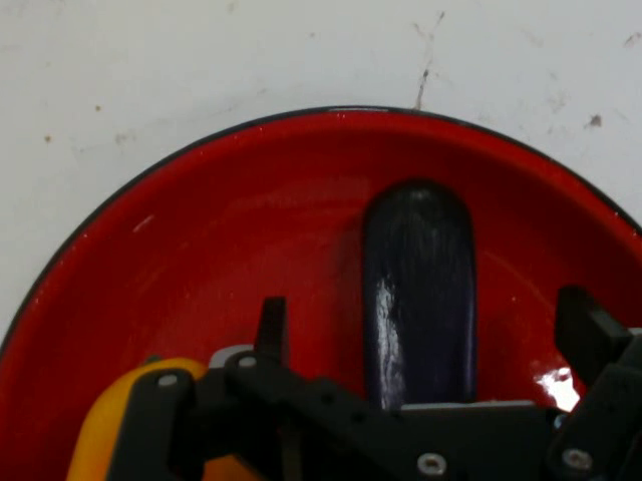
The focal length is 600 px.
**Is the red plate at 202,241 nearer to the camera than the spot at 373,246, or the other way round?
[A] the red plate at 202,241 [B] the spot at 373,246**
[B] the spot at 373,246

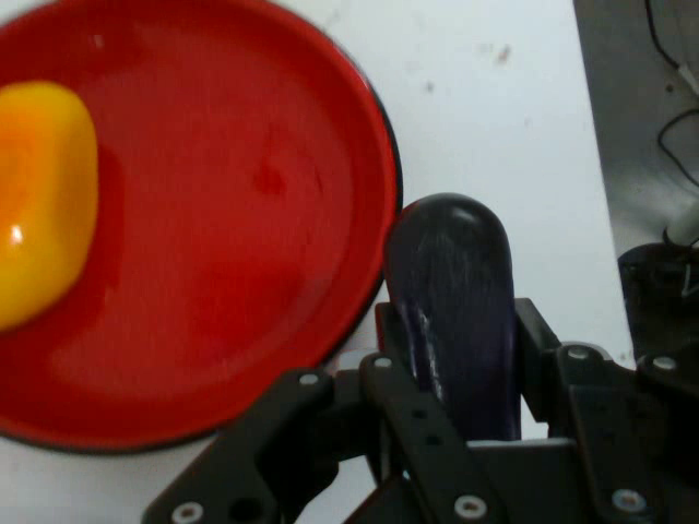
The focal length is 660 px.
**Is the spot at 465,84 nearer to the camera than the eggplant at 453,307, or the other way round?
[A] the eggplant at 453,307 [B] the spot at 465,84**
[A] the eggplant at 453,307

